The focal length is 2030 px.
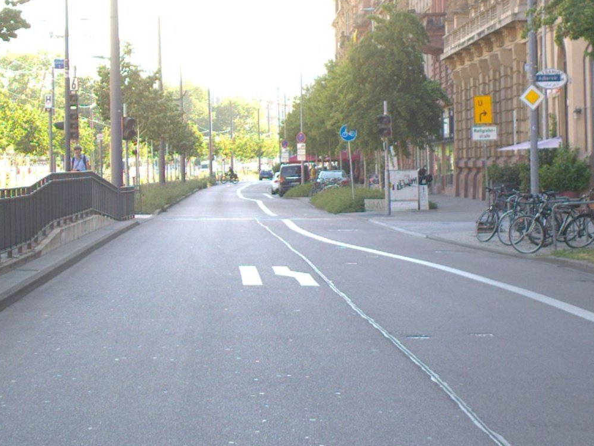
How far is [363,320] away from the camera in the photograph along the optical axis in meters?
20.9

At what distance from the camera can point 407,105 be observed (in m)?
72.1

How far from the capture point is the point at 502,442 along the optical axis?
11623 millimetres

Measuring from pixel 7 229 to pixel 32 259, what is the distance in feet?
7.92

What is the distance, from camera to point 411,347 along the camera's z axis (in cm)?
1771

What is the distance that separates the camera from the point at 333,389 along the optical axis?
46.6ft

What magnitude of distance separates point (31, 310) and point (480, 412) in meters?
9.39

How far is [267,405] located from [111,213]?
32.1 metres

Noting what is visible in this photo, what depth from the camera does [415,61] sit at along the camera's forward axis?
72938mm

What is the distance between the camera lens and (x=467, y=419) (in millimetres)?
12623

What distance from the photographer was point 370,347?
17.7 meters

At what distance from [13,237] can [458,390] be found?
13018mm

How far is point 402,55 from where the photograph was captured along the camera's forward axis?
73.1m

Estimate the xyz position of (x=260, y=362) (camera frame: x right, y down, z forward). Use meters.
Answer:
(-0.30, 1.10, 16.12)

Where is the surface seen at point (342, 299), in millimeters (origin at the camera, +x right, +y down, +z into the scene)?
(540, 901, 23912)

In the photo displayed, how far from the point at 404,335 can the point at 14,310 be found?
4.23 m

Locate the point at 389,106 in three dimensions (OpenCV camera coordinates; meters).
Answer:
(3.33, -4.15, 73.02)
